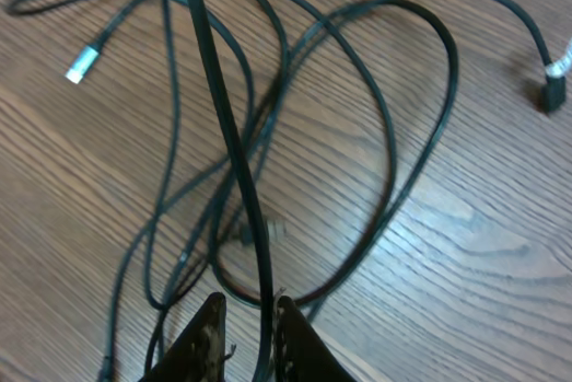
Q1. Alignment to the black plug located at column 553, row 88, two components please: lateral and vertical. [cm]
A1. 18.3 right, 3.2 up

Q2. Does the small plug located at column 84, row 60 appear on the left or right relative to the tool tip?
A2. left

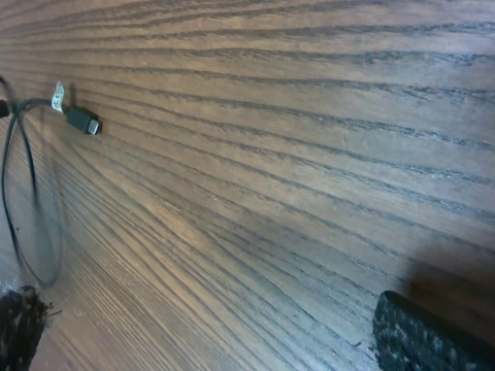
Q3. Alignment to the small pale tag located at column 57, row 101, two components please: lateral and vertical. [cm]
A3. 11.0 left, 2.7 up

